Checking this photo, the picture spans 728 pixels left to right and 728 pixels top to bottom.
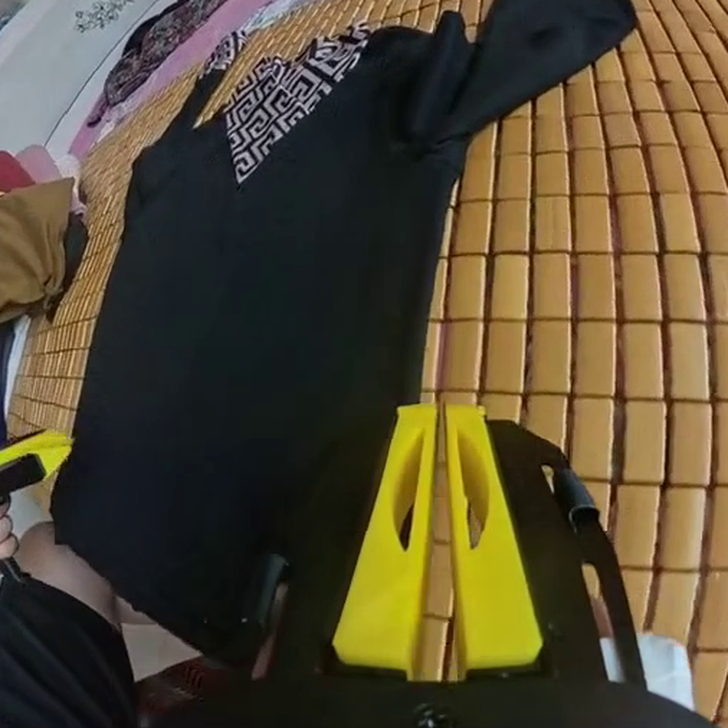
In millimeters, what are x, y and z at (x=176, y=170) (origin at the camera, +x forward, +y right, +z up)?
(428, -226, 226)

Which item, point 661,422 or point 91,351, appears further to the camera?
point 91,351

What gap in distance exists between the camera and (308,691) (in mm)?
45

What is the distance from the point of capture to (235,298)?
0.304 metres

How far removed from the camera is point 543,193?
0.203 m

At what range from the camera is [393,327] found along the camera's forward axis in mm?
225

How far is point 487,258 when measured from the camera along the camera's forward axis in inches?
8.28

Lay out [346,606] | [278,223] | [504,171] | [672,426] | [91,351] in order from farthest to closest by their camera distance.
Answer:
[91,351] > [278,223] > [504,171] > [672,426] > [346,606]

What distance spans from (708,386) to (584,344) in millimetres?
62

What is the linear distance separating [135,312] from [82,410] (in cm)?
13.6

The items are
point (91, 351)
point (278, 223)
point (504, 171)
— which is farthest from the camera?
point (91, 351)

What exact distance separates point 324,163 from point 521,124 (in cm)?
14.9

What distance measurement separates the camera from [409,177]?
249mm

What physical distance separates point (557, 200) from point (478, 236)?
4.9cm

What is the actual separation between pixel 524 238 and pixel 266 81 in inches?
15.03

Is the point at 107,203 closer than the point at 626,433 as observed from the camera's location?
No

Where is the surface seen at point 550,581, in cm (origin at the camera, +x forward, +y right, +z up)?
(5.9, 3.2, -3.8)

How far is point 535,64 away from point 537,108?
3.9 cm

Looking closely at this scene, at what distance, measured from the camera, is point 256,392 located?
0.264 m

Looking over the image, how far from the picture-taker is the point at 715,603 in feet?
0.350

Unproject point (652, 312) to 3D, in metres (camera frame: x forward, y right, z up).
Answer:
(0.157, 0.133, 0.027)

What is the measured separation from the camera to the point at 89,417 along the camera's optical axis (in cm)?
39.4
